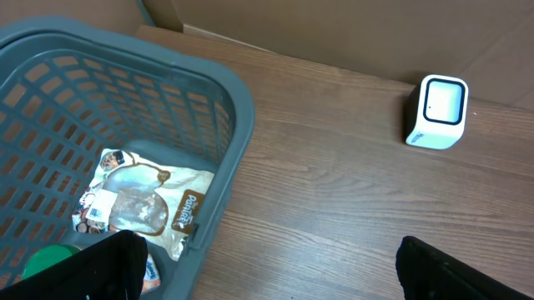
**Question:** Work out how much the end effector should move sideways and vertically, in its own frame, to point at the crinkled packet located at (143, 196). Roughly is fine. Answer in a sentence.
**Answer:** Aligning the claw with the crinkled packet located at (143, 196) in gripper coordinates takes 21 cm to the left and 19 cm down.

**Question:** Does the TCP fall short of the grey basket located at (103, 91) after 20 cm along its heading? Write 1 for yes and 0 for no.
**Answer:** 1

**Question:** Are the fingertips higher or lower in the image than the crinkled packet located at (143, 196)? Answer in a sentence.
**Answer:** The fingertips are lower in the image.

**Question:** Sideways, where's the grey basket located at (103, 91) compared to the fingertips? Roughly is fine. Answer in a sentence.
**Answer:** For the fingers to line up with the grey basket located at (103, 91), the hand should shift 23 cm to the left.

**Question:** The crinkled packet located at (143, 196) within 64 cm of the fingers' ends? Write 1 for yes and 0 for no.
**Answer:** 1

